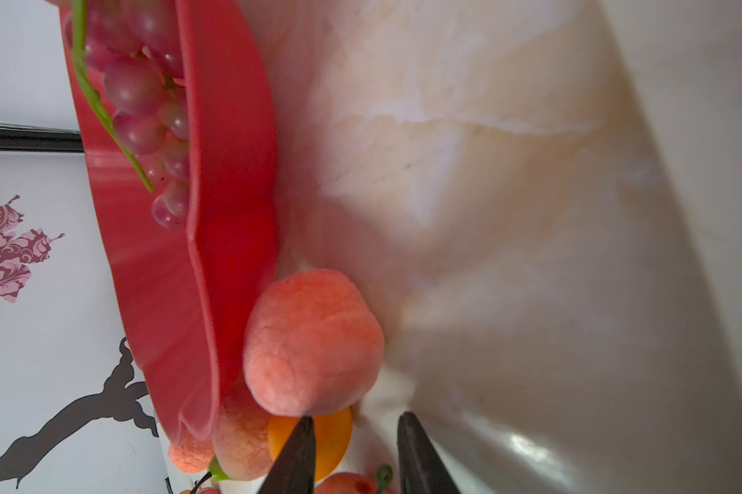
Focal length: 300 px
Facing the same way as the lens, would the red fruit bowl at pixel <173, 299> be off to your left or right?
Left.
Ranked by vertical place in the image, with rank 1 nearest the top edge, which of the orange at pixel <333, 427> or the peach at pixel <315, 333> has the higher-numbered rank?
The orange.
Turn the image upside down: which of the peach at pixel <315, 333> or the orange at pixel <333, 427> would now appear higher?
The orange.
